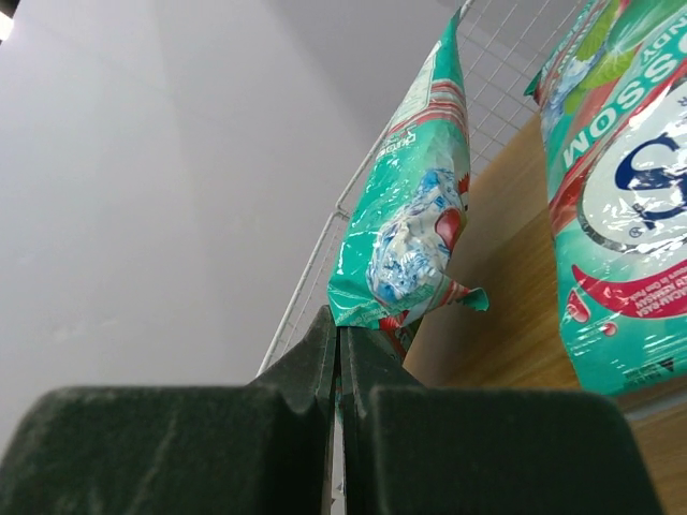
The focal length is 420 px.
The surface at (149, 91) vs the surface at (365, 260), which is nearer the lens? the surface at (365, 260)
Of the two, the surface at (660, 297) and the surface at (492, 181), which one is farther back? the surface at (492, 181)
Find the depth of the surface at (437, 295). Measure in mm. 116 millimeters
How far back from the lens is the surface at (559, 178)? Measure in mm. 130 millimeters
